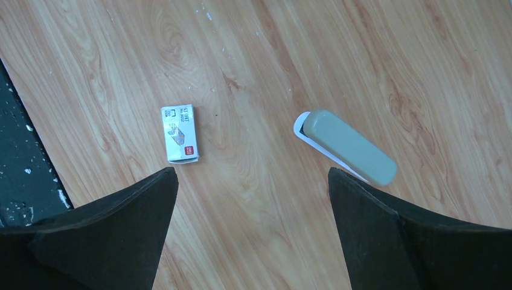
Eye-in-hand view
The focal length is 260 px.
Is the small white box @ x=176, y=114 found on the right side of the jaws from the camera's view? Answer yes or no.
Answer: no
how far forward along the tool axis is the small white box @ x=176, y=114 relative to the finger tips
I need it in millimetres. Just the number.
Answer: 104
